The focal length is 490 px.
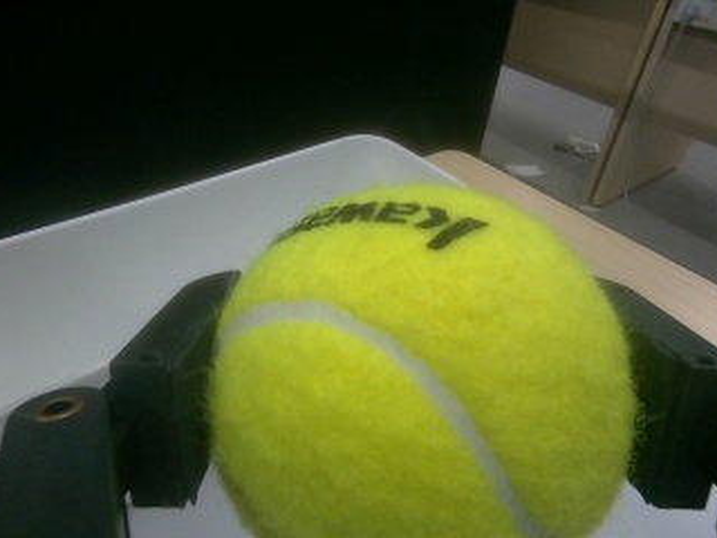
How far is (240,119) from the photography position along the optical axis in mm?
1260

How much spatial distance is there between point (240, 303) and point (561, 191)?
1871 mm

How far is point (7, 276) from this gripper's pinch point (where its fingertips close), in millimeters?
194

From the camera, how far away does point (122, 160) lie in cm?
115.5

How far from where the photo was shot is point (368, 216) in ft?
0.218

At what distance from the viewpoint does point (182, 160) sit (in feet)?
4.073

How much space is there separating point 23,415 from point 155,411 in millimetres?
16

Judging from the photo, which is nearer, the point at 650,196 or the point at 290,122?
the point at 290,122

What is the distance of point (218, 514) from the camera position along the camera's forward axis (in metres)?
0.219

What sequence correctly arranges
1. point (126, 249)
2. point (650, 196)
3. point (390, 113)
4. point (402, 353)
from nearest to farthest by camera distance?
point (402, 353) → point (126, 249) → point (390, 113) → point (650, 196)

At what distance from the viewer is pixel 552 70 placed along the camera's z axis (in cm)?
164.3

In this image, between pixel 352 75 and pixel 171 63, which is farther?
pixel 352 75

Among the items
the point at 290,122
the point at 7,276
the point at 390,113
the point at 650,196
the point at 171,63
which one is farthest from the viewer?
the point at 650,196

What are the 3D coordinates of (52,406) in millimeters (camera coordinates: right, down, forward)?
(-41, 19, 66)

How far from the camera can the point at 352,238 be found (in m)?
0.063

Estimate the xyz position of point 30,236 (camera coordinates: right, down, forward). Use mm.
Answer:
(-146, -14, 214)

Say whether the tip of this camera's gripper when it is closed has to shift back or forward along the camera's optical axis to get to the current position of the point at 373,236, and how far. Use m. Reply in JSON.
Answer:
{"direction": "back", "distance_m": 0.050}

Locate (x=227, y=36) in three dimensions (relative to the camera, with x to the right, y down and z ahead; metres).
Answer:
(-0.299, -0.530, 1.107)

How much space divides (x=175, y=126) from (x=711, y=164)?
2.019m

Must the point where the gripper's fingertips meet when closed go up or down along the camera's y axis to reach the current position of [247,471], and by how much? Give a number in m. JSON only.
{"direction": "down", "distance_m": 0.020}

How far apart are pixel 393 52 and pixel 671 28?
2.479 feet

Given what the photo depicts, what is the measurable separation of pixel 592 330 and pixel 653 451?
0.027 metres

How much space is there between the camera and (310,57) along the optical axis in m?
1.250

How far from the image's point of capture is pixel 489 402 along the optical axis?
0.054 m

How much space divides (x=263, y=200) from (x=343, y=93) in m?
1.187

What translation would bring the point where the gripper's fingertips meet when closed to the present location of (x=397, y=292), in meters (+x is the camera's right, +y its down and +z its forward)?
(-0.004, -0.004, -0.056)

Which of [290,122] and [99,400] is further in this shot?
[290,122]
